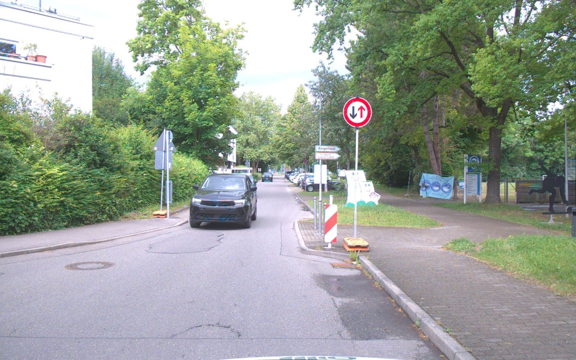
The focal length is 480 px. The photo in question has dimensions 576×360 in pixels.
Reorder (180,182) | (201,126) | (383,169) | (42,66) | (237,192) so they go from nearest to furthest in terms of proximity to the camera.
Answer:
(237,192) < (42,66) < (180,182) < (201,126) < (383,169)

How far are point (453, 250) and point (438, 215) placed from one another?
1253 cm

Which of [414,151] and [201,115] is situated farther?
[414,151]

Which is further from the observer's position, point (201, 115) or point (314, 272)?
point (201, 115)

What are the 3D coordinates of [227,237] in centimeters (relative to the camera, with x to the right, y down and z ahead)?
(-172, 151, 1273)

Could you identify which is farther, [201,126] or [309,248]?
[201,126]

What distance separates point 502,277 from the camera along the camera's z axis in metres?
6.80

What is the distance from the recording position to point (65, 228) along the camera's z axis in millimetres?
12940

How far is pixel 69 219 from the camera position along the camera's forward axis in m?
13.3

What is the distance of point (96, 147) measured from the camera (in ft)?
47.6

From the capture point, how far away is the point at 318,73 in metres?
27.2

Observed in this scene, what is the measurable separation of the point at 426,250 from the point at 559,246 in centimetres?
234

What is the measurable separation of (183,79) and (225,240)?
70.5ft

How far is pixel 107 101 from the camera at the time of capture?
32.8 m

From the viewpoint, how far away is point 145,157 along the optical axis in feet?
61.0

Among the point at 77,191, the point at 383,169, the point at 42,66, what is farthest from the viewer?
the point at 383,169

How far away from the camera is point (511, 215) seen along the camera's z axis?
22.2 metres

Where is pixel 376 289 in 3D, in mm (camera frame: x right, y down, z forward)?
(1202, 1524, 6920)

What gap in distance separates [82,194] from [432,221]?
12.0 meters

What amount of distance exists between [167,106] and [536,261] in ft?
88.3

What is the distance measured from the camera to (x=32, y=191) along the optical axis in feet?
38.3

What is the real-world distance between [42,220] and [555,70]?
1566 centimetres

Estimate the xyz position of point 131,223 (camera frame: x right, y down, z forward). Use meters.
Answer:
(-5.07, 1.38, 15.19)
